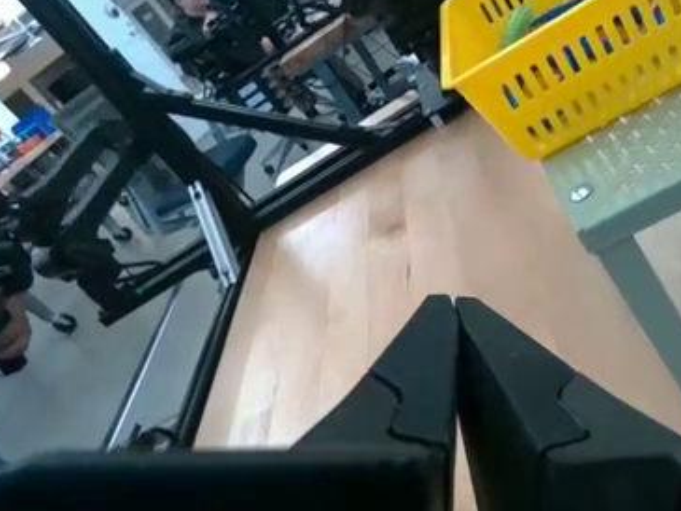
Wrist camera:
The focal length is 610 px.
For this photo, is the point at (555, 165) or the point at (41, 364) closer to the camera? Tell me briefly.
The point at (555, 165).
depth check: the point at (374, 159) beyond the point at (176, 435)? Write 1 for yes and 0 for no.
1
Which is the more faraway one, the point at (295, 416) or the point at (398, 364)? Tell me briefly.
The more distant is the point at (295, 416).
